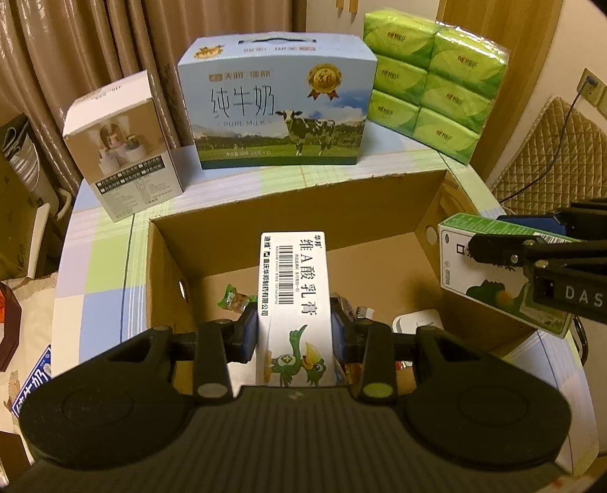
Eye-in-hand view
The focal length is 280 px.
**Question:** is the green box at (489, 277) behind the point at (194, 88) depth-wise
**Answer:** no

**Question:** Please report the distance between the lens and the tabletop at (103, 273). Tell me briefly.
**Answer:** I'd estimate 36 cm.

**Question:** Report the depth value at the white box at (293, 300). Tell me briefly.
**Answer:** Depth: 15 cm.

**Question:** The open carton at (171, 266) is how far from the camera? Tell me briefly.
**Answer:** About 28 cm.

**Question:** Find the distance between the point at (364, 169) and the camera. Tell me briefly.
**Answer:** About 48 cm from the camera.

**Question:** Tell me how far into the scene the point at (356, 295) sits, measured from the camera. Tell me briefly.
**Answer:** Maybe 35 cm.

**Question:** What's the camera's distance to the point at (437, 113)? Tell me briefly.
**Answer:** 46 cm, roughly.

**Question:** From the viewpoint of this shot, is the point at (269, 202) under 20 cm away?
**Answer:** no

